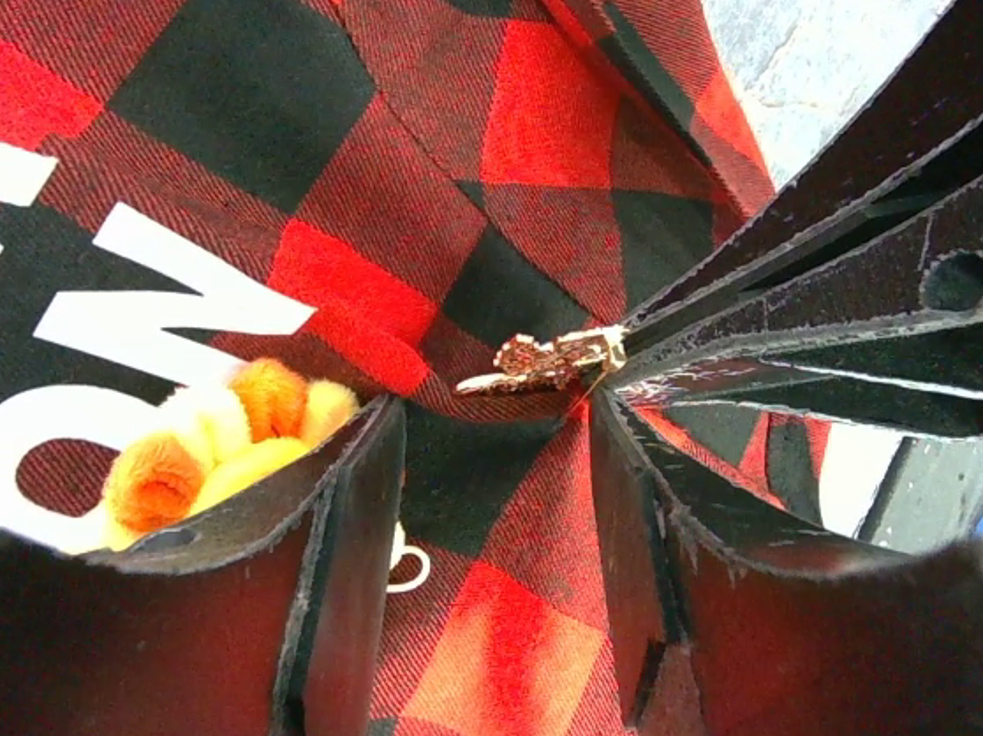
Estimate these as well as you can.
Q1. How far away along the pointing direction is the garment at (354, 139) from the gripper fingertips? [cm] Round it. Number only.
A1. 4

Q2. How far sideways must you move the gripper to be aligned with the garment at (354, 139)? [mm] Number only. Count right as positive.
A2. -29

